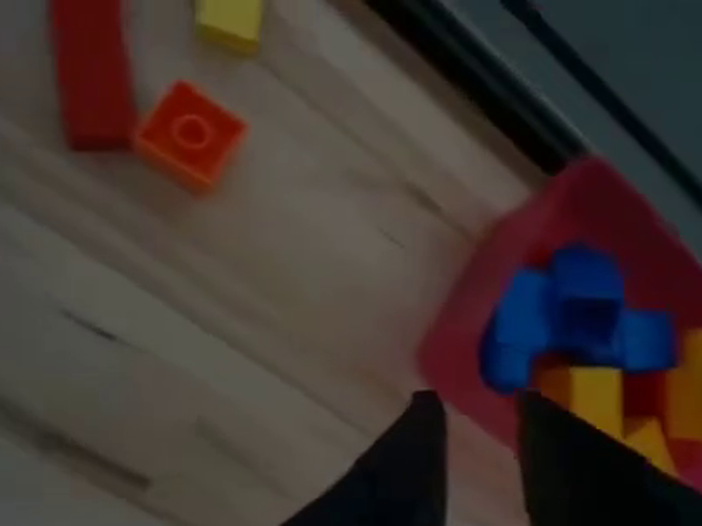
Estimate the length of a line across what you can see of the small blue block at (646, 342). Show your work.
Actual size ≈ 3.2 cm
Opposite edges: (646, 312), (646, 371)
Apparent size = 371 - 312 = 59 px
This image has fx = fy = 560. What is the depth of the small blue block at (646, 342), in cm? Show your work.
Distance = focal length · actual size / apparent size = 560 · 3.2 / 59 = 30.4 cm
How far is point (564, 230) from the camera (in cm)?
30.1
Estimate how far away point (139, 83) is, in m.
0.230
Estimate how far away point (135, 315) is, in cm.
22.0
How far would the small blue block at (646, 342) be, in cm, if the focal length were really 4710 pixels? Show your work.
Distance = focal length · actual size / apparent size = 4710 · 3.2 / 59 = 255.5 cm
